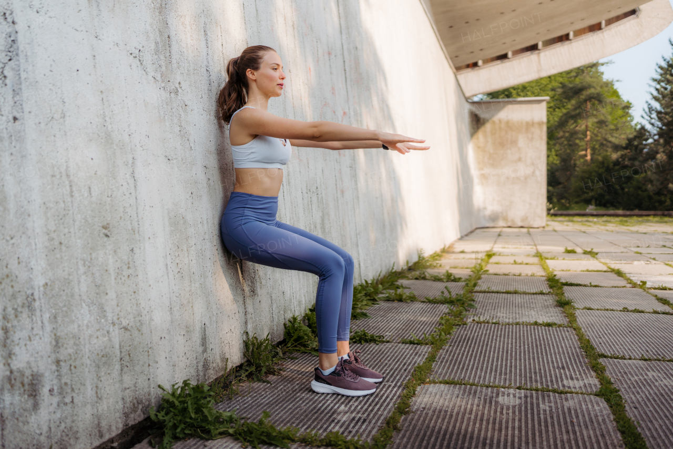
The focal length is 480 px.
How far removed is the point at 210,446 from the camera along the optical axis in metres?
1.88

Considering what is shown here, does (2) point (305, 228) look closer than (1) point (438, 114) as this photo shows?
Yes

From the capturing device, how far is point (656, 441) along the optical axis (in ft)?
5.99

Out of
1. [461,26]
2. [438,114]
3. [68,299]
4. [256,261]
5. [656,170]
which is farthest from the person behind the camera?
[656,170]

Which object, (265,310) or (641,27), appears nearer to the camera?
(265,310)

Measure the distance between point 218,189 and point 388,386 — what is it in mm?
1355

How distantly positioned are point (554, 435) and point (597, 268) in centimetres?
520

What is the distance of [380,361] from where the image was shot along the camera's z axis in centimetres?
290

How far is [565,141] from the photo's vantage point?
38.8 metres

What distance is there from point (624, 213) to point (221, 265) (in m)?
26.9

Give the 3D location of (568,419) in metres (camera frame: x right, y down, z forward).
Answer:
(0.98, 0.82, 2.05)

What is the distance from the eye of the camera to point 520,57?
15336 mm

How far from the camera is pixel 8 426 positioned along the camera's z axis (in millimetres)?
1471

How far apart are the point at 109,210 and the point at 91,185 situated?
0.12 metres

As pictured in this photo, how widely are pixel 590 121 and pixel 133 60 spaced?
42.8m

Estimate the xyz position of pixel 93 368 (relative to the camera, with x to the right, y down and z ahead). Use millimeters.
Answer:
(-868, 514, 1729)

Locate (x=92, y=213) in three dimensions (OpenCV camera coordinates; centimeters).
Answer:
(-89, -4, 176)

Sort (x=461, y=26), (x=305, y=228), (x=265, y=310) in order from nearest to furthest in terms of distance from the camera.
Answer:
(x=265, y=310), (x=305, y=228), (x=461, y=26)

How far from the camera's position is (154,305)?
79.7 inches

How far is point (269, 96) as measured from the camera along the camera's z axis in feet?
8.63

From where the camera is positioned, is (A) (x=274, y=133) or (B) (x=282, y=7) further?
(B) (x=282, y=7)

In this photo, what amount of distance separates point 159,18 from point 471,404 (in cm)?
225

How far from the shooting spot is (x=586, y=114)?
3794 centimetres
